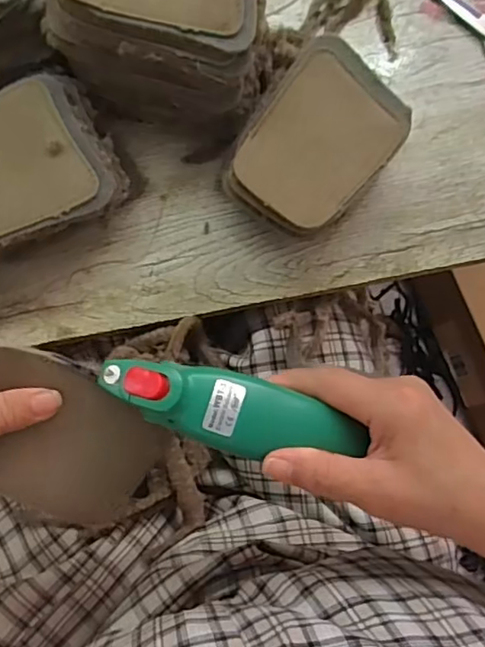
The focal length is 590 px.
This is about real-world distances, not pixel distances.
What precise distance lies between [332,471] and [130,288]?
23.5cm

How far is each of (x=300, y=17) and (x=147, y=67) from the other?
180mm

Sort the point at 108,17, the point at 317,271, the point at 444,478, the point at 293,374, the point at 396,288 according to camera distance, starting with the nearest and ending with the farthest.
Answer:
the point at 444,478
the point at 293,374
the point at 108,17
the point at 317,271
the point at 396,288

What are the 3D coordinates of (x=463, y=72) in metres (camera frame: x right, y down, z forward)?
(0.185, -0.209, 0.516)

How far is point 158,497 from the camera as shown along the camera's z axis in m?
0.43

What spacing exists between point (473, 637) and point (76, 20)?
0.41 metres

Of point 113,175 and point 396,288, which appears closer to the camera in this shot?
point 113,175

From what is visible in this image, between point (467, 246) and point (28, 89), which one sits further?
point (467, 246)

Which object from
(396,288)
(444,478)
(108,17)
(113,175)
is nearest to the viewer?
(444,478)

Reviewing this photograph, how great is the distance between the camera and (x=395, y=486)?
0.28m

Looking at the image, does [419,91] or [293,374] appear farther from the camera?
[419,91]

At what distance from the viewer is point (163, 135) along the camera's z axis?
47.4 cm

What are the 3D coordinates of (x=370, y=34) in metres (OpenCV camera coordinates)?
(0.107, -0.239, 0.517)

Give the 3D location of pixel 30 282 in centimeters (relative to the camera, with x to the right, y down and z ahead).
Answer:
(-15.9, -3.0, 44.5)

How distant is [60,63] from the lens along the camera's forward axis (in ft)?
1.45

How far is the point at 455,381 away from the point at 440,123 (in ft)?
1.97

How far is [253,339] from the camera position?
1.557 ft

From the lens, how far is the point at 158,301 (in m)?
0.45

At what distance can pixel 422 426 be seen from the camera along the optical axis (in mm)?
279

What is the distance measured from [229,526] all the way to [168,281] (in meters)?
0.19

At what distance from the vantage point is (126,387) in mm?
291

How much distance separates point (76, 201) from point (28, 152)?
0.04m

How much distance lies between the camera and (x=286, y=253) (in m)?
0.47
